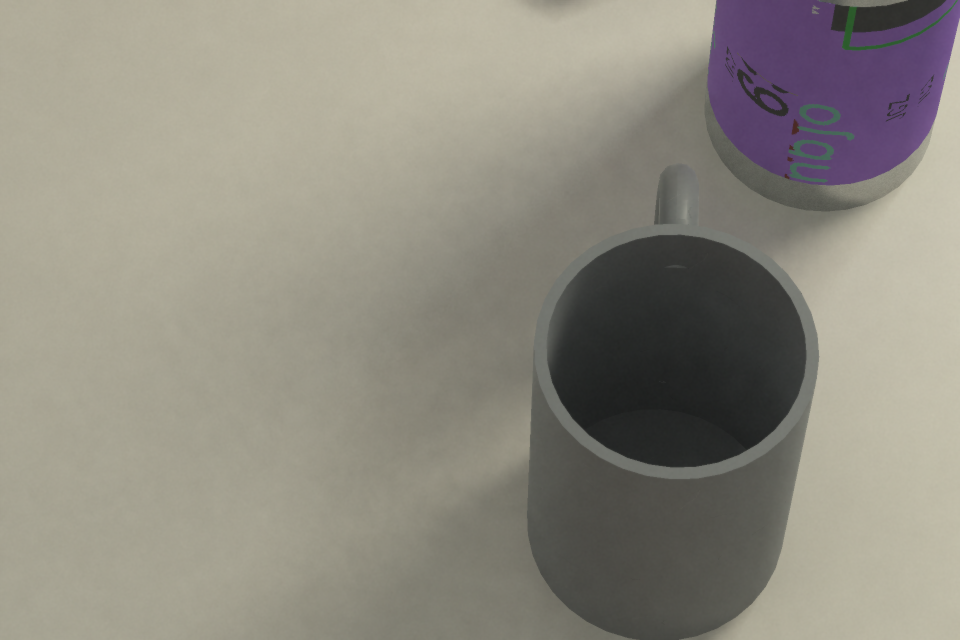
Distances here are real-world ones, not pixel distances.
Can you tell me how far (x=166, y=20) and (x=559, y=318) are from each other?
0.20 metres

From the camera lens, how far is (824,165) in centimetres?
94.3

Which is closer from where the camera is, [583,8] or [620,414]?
[620,414]

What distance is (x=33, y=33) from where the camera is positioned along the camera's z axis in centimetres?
99.1

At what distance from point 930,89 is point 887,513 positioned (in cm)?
11.3

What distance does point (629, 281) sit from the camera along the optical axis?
0.86 meters

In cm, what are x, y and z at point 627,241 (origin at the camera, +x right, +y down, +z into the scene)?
(3.6, -1.9, 84.5)

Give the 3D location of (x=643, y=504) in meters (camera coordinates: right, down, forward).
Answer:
(0.039, 0.044, 0.832)

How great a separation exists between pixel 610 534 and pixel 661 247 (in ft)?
0.23

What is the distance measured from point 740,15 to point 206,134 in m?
0.16

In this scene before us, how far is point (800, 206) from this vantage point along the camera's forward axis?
3.167 ft

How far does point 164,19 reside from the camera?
3.260 ft

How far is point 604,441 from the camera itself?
930mm

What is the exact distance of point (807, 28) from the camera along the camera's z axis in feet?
2.90

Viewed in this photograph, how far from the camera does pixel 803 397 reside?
82.6 centimetres

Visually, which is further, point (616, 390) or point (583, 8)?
point (583, 8)
